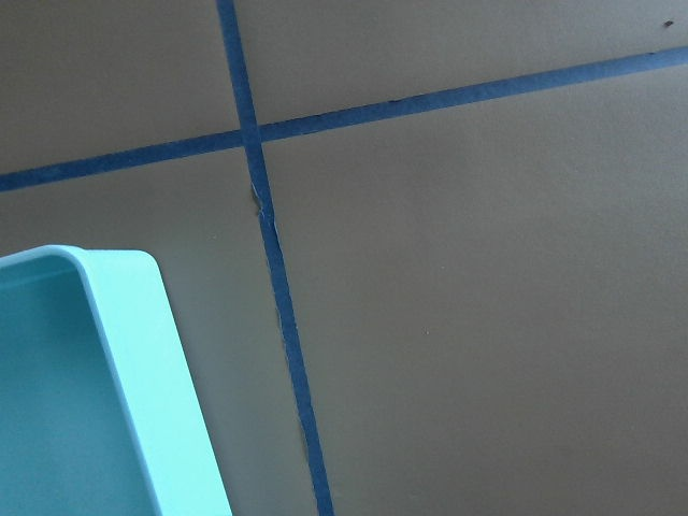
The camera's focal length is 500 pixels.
What is the depth value of the surface at 350,239, in millimetres? -> 307
From this vantage point, how far off is the surface at 69,288, in millimetres? -> 300
Find the depth of the surface at 185,359. (in millimetres) -> 305
I'd like to know the distance between the surface at 302,427 and the surface at 69,288. (in millimetres) -> 167
Estimate depth: the surface at 488,428. (in millimetres) -> 320
Find the depth of the surface at 370,163. (in millimetres) -> 304
